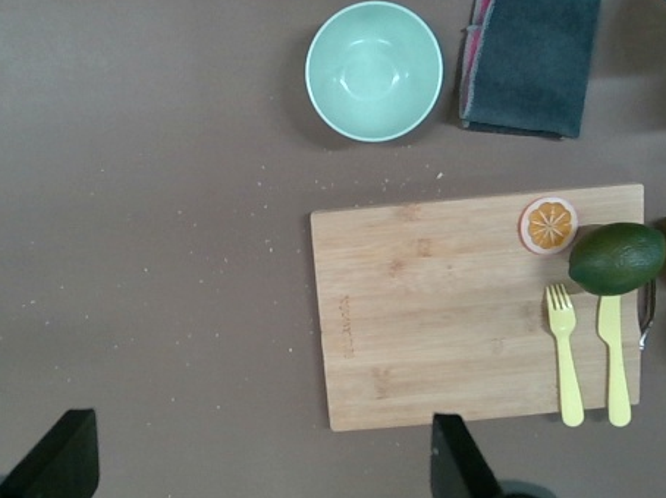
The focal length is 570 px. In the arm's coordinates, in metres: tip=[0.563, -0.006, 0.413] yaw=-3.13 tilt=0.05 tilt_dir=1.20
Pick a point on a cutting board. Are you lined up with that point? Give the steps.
Cutting board: at (432, 287)
Going straight down, the gripper lands at: (300, 213)
Offset right in the image ~ 0.132 m
Offset up in the image ~ -0.075 m
Image right, in the arm's axes = (cos(yaw), sin(yaw)) = (cos(-3.13), sin(-3.13)) = (-1.000, -0.012)
Image up, in the arm's axes = (-sin(yaw), cos(yaw)) = (0.012, -1.000)
Move = offset right * image right + offset up * image up = 0.132 * (-1.000, -0.012) + (-0.075) * (0.012, -1.000) = (-0.133, 0.073) m
New position = tip + move = (0.563, -0.006) + (-0.133, 0.073) = (0.430, 0.067) m
Length of the move = sqrt((-0.133)**2 + 0.073**2) = 0.152 m
Lined up (within 0.02 m)? 0.152 >= 0.02, so no
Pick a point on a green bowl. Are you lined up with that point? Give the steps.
Green bowl: at (373, 72)
Going straight down, the gripper lands at: (300, 213)
Offset right in the image ~ 0.071 m
Offset up in the image ~ 0.137 m
Image right, in the arm's axes = (cos(yaw), sin(yaw)) = (cos(-3.13), sin(-3.13)) = (-1.000, -0.012)
Image up, in the arm's axes = (-sin(yaw), cos(yaw)) = (0.012, -1.000)
Move = offset right * image right + offset up * image up = 0.071 * (-1.000, -0.012) + 0.137 * (0.012, -1.000) = (-0.069, -0.138) m
New position = tip + move = (0.563, -0.006) + (-0.069, -0.138) = (0.494, -0.144) m
Length of the move = sqrt((-0.069)**2 + (-0.138)**2) = 0.154 m
Lined up (within 0.02 m)? 0.154 >= 0.02, so no
